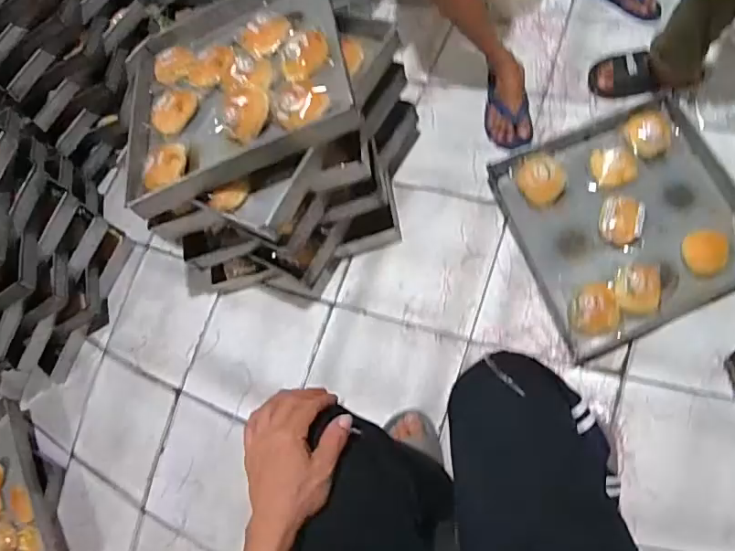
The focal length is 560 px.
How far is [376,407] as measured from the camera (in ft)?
3.51

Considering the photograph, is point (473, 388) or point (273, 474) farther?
point (473, 388)

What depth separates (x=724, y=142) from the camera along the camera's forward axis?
1.02 meters

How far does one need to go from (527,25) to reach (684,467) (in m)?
1.11

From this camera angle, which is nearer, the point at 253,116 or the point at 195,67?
the point at 253,116

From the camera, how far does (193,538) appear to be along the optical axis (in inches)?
43.00

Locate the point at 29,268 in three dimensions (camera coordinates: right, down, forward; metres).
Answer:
(-0.776, -0.005, 1.111)

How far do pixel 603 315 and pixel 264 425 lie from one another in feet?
2.25

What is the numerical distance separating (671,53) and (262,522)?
1.03 metres

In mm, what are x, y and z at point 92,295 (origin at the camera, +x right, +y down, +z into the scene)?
(-717, 58, 1329)

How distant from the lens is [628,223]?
98.3cm

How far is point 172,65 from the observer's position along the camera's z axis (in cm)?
108.4

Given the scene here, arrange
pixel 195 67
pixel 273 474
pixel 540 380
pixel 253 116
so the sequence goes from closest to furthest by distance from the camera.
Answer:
pixel 273 474 → pixel 540 380 → pixel 253 116 → pixel 195 67

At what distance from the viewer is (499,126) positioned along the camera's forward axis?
1.18 meters

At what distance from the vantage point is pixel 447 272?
1.12 meters

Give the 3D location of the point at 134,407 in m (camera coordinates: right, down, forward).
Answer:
(-0.577, 0.319, 1.263)

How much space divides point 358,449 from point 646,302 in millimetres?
613

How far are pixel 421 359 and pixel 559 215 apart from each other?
1.316ft

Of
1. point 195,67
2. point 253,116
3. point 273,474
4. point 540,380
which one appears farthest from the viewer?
point 195,67

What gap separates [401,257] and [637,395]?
1.804 feet

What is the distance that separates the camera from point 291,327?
120.6 centimetres

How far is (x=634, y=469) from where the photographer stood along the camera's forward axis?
0.86m

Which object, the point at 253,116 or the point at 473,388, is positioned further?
the point at 253,116
